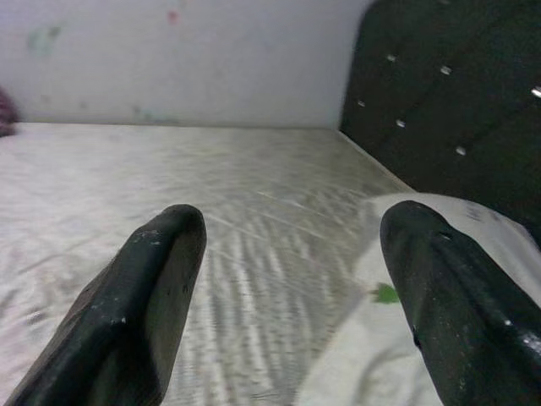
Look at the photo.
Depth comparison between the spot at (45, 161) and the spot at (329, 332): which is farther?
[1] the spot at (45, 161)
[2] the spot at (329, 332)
[1]

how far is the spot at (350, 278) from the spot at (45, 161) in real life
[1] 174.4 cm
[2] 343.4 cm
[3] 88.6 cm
[3]

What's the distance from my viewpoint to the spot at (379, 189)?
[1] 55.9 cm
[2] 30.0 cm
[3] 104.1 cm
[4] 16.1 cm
[3]

